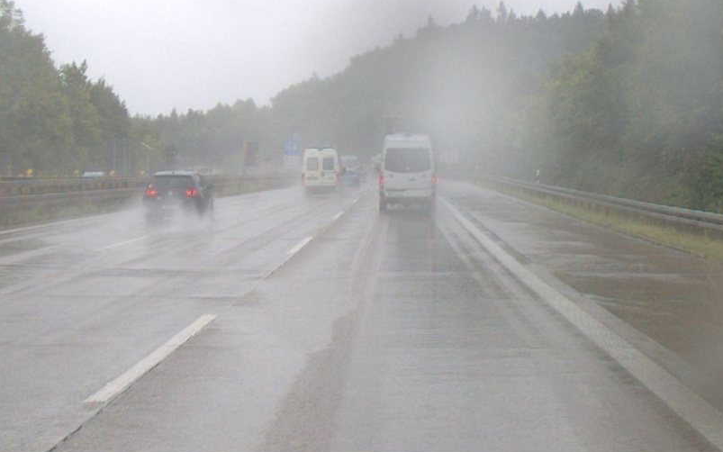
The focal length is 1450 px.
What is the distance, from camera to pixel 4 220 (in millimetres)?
38604

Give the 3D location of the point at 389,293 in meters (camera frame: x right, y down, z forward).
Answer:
(0.95, 2.18, 49.44)

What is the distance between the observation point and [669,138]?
54.8 metres

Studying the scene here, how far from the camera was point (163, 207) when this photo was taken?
4054 cm

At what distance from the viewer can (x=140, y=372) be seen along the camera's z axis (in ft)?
36.8

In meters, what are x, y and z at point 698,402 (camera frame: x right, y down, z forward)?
(2.25, 1.13, 9.68)

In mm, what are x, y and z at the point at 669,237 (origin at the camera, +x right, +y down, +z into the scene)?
(6699, 238, 31424)

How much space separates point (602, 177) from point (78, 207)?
31080 millimetres

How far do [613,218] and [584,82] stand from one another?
39.1 metres

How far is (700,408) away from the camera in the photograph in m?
9.45

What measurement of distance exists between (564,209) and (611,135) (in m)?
22.2

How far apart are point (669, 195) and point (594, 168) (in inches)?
1113

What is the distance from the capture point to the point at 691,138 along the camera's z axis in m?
51.4

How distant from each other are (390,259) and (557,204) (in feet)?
26.2

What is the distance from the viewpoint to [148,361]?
11.8m

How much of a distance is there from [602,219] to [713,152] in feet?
25.9

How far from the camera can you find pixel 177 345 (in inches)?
507

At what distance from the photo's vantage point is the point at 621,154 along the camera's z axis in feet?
229
